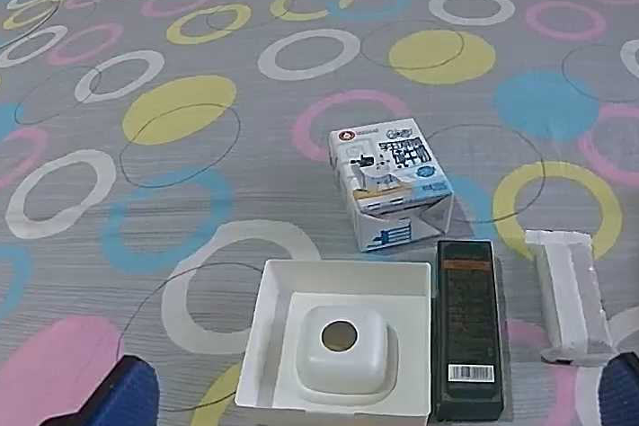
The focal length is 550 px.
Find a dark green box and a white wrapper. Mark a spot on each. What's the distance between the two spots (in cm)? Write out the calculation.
Dark green box: at (470, 330), depth ≈ 30.0 cm
White wrapper: at (567, 296), depth ≈ 31.8 cm
Difference in the image plane ≈ 6.5 cm
Depth difference = 31.8 - 30.0 = 1.8 cm
Distance = √(difference in the image plane² + depth difference²) = √(6.5² + 1.8²) = 6.7 cm
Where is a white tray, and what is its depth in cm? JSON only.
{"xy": [339, 345], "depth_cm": 29.3}
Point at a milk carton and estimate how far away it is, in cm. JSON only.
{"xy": [397, 184], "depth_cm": 35.4}
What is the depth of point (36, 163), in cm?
45.2
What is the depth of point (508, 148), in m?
0.439
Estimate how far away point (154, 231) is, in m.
0.387
